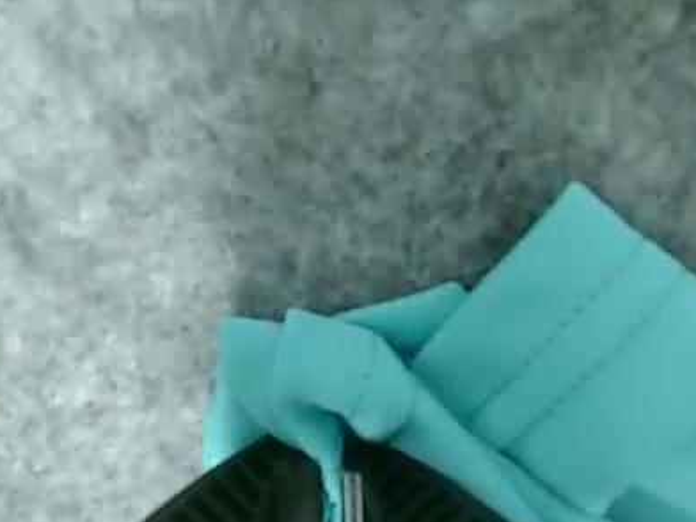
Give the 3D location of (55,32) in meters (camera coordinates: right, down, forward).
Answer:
(-0.034, -0.027, 0.097)

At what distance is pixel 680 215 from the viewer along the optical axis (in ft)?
0.35

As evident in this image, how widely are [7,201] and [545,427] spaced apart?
0.08 meters

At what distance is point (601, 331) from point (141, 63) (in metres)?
0.07

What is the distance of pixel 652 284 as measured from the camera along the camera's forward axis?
0.342ft

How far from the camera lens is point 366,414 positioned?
108 millimetres

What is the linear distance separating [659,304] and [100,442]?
83mm

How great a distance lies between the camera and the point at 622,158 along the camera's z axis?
10.3 cm

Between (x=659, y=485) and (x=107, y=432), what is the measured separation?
0.08m

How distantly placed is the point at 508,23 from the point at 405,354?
45 mm

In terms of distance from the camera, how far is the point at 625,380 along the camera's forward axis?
108 mm

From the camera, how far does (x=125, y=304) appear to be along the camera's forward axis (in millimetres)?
112

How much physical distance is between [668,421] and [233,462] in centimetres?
6.1

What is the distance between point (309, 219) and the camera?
0.11m

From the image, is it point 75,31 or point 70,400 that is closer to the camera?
point 75,31

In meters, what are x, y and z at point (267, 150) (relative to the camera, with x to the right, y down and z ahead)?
(-0.010, -0.014, 0.103)

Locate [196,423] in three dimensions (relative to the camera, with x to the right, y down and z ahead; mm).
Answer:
(-23, 24, 120)

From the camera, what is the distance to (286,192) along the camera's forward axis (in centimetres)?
10.5

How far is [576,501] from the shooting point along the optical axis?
113mm
